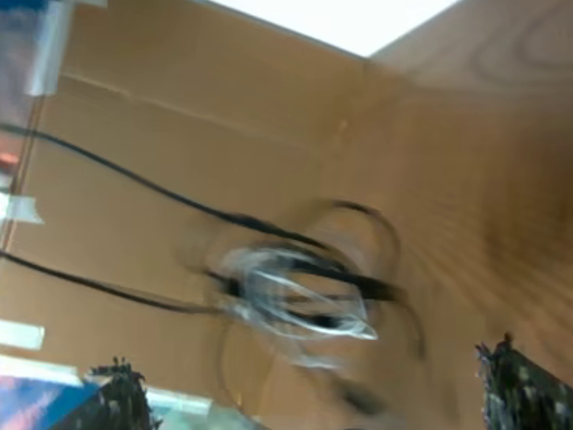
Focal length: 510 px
- the spot at pixel [475, 153] camera distance: 50.0 cm.
- deeper of the spot at pixel [154, 55] and the spot at pixel [425, 270]: The spot at pixel [154, 55].
- the spot at pixel [16, 329] depth (from camera): 105.8 cm.
- larger camera distance the spot at pixel [397, 136] or the spot at pixel [253, 61]: The spot at pixel [253, 61].
- camera range to the spot at pixel [239, 38]: 103.0 cm.
